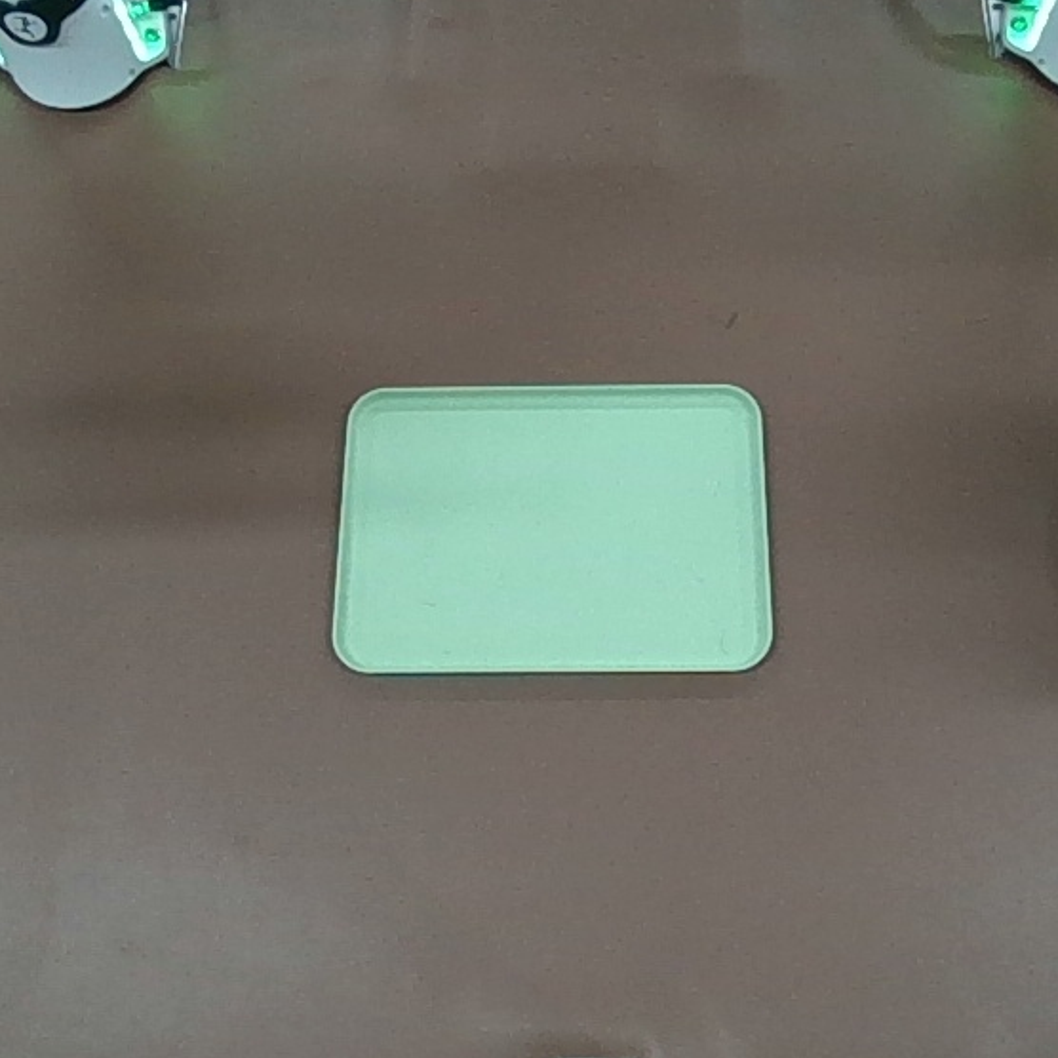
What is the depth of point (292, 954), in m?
1.012
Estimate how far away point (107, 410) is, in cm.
118.4
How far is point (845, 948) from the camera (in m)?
1.001
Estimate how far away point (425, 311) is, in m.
1.216
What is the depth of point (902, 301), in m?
1.213
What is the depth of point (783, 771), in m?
1.054
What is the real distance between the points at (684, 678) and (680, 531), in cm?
13.2
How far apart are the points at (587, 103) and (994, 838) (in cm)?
80.0
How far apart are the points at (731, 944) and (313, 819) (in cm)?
35.8
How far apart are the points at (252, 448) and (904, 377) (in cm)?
61.6
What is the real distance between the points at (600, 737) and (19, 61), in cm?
87.5
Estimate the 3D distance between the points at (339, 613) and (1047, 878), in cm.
63.1
